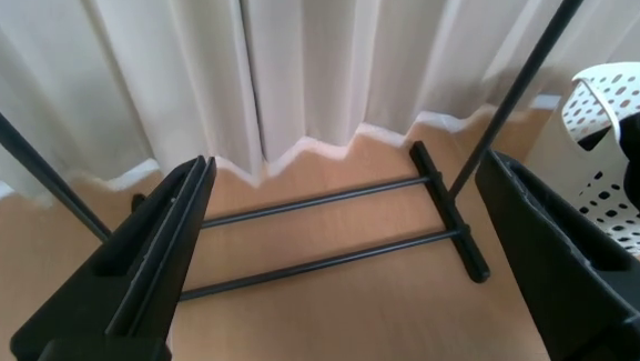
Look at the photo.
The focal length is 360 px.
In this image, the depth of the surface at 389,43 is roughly 0.825 m.
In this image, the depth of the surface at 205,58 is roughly 0.705 m.
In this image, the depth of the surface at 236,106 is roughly 0.776 m.
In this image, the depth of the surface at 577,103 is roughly 0.716 m.
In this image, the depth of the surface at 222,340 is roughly 0.749 m.
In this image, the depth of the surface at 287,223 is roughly 0.906 m.
